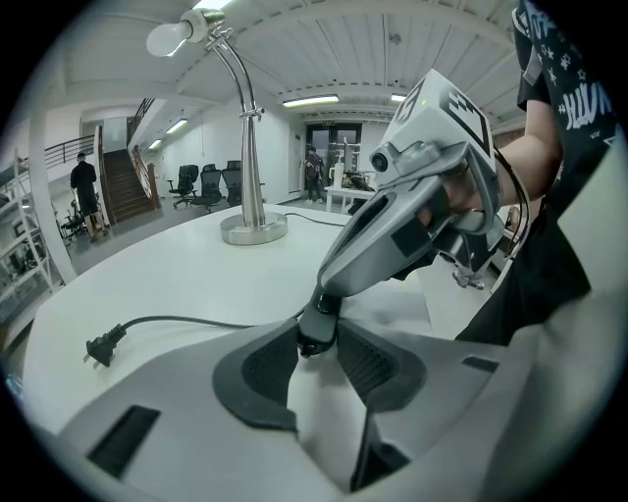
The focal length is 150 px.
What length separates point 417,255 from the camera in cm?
8.0

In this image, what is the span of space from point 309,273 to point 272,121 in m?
4.134

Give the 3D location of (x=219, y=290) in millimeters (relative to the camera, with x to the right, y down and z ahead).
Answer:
(-121, 51, 163)

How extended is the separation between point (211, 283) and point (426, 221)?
0.780 ft

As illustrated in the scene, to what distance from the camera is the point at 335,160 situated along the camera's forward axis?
423.9 cm

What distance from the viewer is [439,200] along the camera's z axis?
0.073 metres

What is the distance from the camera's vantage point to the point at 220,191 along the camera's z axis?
2816 millimetres

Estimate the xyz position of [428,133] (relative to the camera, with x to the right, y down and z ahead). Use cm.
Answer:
(7.8, -8.0, 7.2)

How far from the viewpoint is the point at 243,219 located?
30.6 cm

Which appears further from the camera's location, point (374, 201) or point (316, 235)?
point (316, 235)

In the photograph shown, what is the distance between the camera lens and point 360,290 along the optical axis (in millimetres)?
95

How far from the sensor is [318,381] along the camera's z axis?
0.088 meters

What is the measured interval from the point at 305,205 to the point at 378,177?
13.783 ft

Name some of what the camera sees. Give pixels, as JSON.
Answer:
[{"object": "staircase", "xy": [123, 187]}]

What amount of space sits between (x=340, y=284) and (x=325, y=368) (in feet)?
0.229

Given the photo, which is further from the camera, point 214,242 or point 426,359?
point 214,242

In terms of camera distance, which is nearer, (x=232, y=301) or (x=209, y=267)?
(x=232, y=301)

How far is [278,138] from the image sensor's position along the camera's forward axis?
3.144 m
